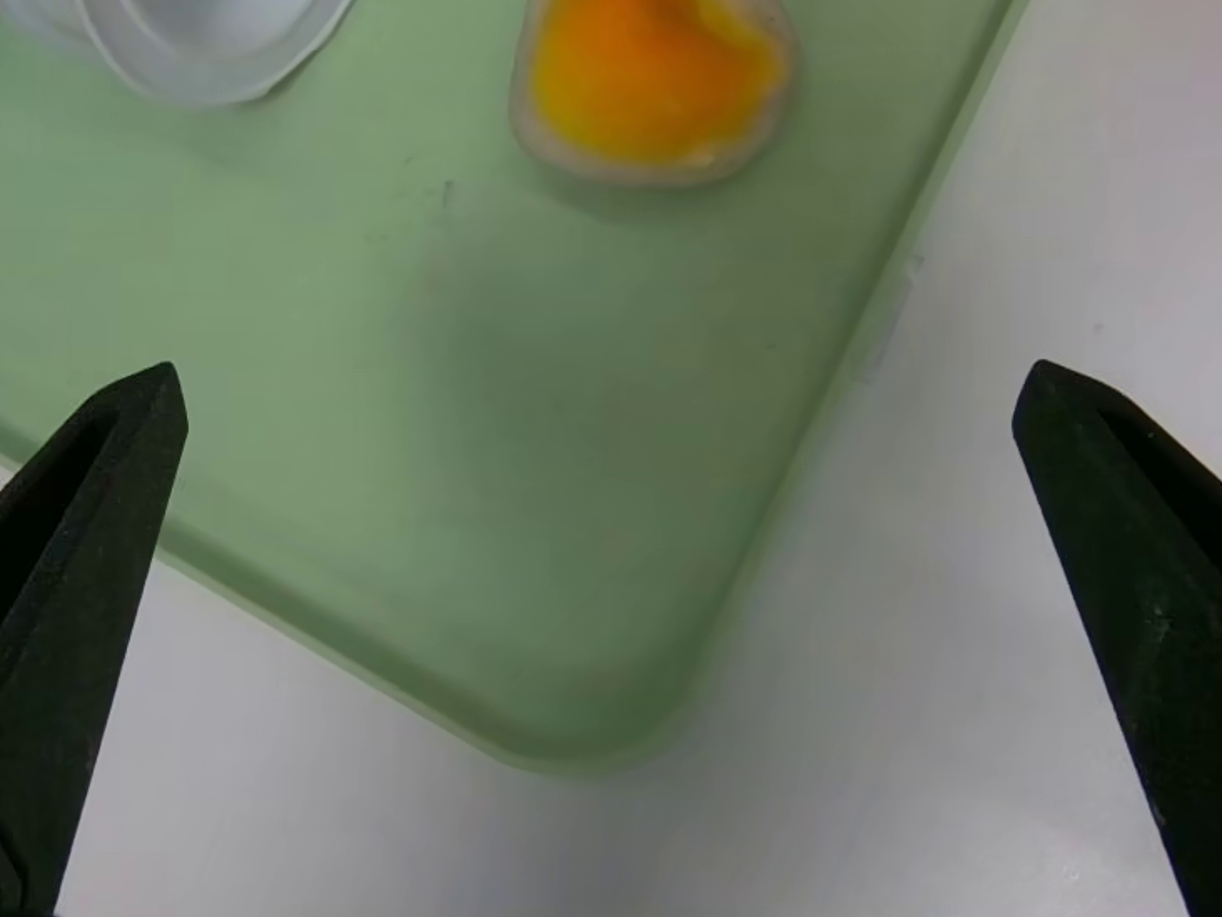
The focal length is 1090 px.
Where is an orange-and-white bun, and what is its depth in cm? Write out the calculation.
Position in the image: (661, 42)
Edges: (516, 59), (797, 59)
Size in the image = 797 - 516 = 281 px
Physical size: about 6.0 cm
Distance from the camera = focal length * physical size / size in the image = 1090 * 6.0 / 281 = 23.3 cm
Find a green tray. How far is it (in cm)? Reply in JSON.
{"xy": [504, 356], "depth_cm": 26.3}
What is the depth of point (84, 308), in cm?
30.2
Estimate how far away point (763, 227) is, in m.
0.249
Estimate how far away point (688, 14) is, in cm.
22.4
